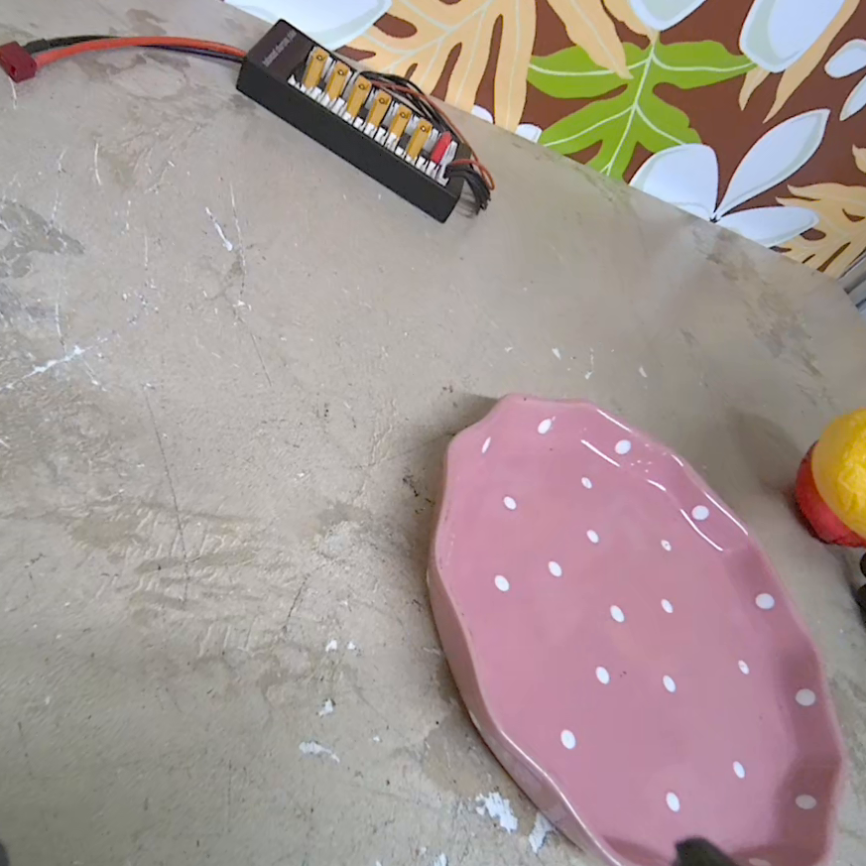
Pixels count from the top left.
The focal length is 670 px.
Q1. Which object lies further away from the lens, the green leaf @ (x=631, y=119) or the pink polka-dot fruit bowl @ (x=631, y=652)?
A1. the green leaf

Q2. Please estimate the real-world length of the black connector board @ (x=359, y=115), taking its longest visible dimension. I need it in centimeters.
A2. around 13.7 cm

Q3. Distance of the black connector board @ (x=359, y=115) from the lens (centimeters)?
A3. around 39.1 cm

